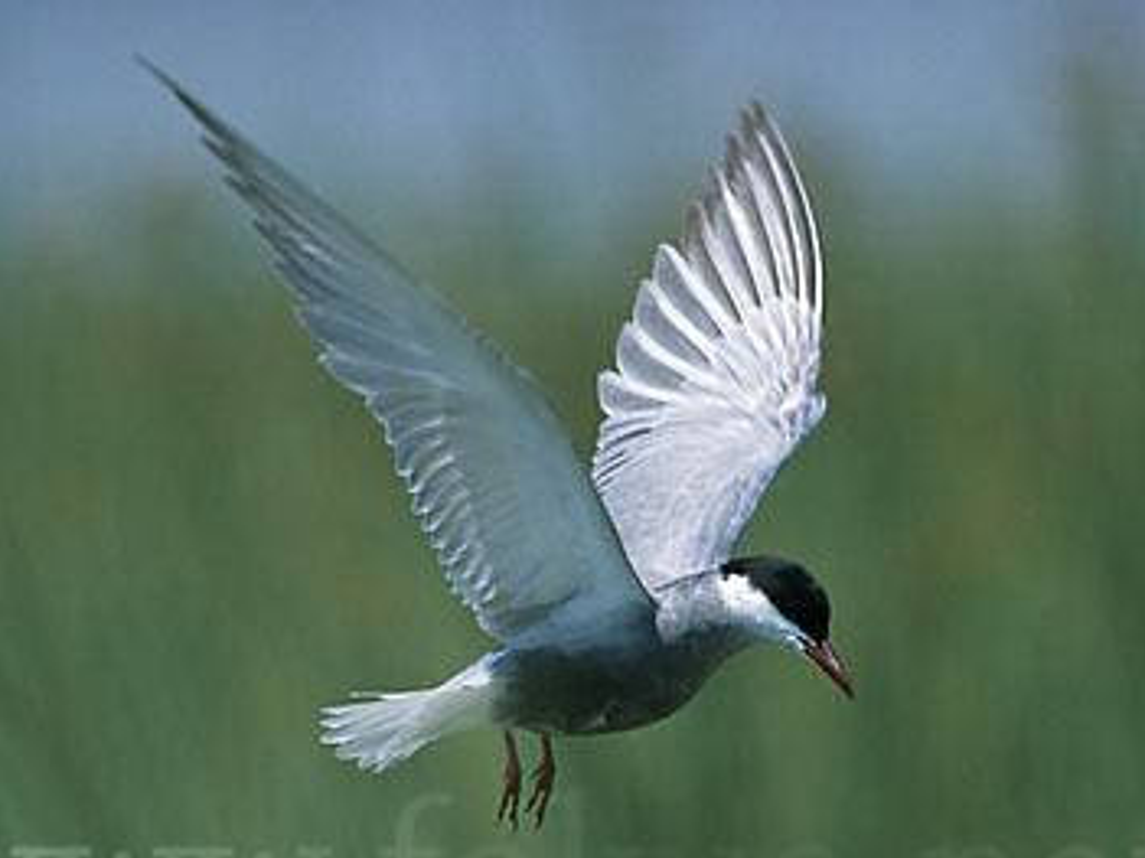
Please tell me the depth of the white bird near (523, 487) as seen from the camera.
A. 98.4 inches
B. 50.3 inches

B

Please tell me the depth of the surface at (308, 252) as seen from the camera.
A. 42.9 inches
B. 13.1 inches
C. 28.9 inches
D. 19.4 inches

A

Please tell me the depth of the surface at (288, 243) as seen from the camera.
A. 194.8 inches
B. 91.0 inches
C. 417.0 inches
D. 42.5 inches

D

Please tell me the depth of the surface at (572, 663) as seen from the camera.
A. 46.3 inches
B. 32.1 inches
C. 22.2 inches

A

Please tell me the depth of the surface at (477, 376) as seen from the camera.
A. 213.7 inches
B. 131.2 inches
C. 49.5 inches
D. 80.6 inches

C

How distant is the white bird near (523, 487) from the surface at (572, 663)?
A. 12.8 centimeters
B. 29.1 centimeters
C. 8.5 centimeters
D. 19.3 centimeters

A

